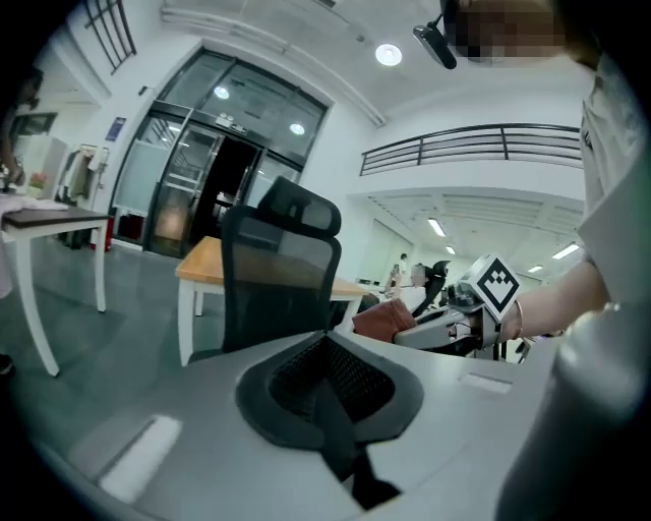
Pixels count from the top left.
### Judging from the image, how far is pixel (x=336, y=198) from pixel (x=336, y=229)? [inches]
117.9 in.

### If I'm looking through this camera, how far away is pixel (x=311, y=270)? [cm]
60.9 cm.

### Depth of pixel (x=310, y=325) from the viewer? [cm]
60.6 cm.

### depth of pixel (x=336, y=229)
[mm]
651 mm.

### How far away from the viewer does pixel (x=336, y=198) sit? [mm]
3373 mm.

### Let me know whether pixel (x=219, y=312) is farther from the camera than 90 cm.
Yes.

